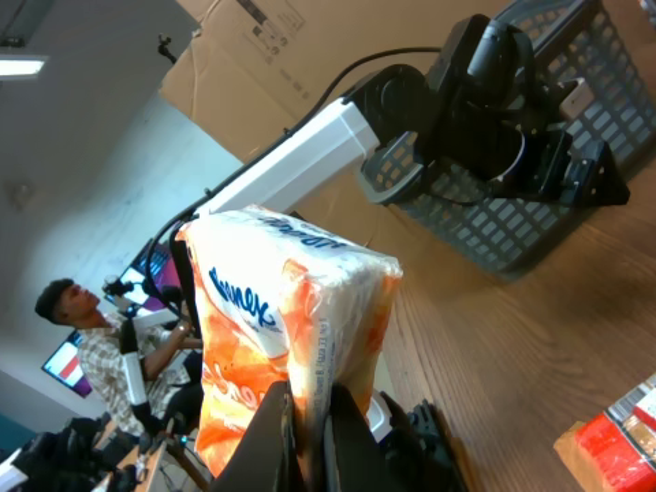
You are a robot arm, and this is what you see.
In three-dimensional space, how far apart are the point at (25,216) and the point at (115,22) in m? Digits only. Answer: 1.77
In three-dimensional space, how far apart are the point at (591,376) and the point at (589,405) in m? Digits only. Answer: 0.04
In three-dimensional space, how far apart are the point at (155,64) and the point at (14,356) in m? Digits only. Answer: 3.05
